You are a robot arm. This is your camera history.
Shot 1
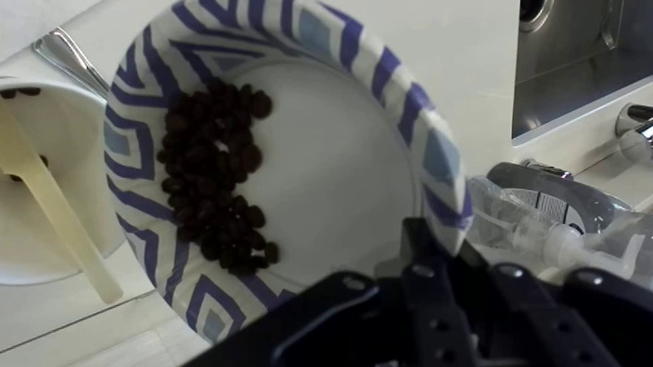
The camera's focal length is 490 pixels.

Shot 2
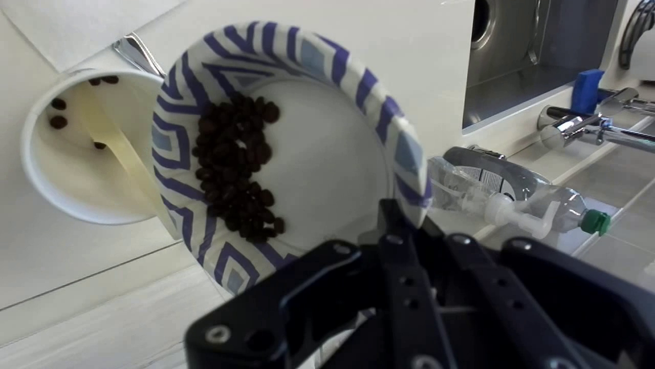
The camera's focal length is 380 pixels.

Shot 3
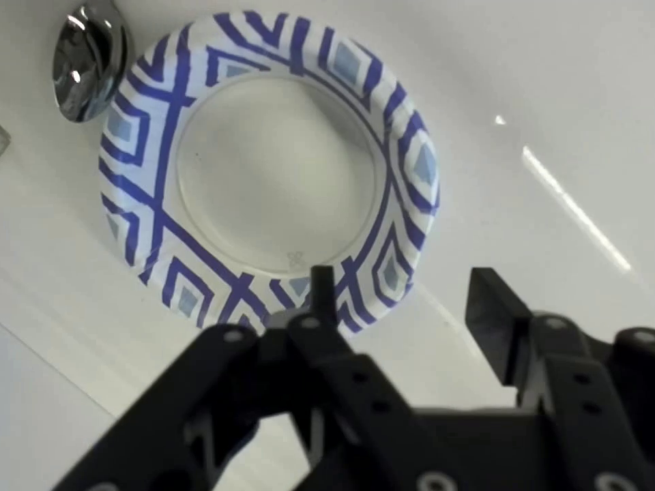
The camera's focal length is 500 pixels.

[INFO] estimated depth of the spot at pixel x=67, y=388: 32.7 centimetres
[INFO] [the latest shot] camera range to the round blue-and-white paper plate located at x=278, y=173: 23.8 centimetres
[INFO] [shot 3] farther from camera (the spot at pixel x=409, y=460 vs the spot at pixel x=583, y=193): the spot at pixel x=583, y=193
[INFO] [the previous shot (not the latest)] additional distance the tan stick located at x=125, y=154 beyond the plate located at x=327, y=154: 5.3 centimetres
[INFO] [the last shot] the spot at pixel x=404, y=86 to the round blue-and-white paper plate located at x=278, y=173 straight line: 6.9 centimetres
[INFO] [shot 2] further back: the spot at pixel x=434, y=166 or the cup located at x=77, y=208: the spot at pixel x=434, y=166
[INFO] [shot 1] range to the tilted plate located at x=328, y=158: 19.0 centimetres
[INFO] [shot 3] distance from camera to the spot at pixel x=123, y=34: 22.2 centimetres
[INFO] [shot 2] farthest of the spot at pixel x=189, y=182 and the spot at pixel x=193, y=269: the spot at pixel x=193, y=269
